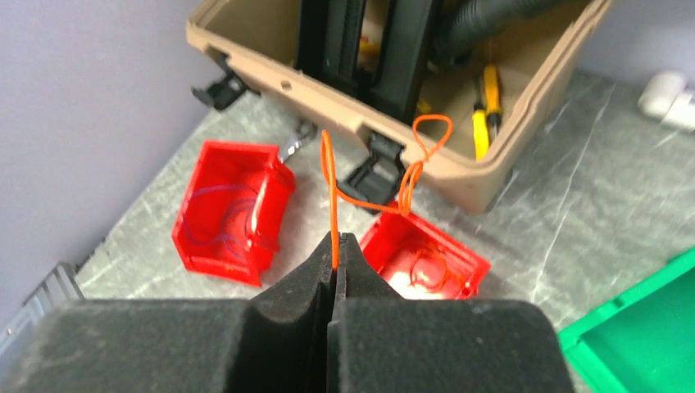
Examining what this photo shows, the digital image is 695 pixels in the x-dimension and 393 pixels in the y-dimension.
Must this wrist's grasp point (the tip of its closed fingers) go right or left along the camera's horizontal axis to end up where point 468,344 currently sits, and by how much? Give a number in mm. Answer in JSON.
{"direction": "right", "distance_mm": 16}

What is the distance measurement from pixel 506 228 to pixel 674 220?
0.159 meters

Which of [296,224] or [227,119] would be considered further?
[227,119]

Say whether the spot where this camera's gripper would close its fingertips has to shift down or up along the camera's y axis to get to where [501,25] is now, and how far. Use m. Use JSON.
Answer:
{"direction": "up", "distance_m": 0.190}

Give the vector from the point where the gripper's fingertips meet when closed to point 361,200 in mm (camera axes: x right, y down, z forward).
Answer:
(13, -14, 170)

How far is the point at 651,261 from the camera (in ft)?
1.160

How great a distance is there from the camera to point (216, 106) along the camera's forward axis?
0.436 m

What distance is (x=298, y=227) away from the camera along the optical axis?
19.83 inches

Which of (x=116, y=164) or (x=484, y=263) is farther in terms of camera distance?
(x=116, y=164)

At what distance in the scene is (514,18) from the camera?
341mm

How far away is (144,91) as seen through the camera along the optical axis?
592mm

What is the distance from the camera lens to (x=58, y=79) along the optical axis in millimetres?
500

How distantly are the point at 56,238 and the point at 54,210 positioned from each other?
0.057 metres

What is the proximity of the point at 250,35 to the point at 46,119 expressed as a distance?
322 mm

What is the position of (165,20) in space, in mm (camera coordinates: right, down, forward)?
(-301, -279, 561)

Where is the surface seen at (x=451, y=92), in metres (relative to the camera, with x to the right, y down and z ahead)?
(0.136, -0.142, 0.493)

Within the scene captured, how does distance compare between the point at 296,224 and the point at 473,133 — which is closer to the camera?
the point at 473,133

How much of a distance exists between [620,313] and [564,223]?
4.00 inches

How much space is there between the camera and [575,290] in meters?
0.366

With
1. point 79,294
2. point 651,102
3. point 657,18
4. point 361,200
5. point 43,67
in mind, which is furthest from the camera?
point 79,294

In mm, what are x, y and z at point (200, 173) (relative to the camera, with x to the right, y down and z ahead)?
(-210, -30, 486)

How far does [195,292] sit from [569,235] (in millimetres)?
498

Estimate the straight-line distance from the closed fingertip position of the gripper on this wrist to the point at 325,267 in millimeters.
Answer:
47

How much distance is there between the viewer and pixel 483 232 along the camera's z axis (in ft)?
1.370

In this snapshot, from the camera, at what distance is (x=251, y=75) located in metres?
0.392

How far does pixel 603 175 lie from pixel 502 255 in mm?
145

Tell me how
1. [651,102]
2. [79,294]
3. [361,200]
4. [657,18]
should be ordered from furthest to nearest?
1. [79,294]
2. [651,102]
3. [657,18]
4. [361,200]
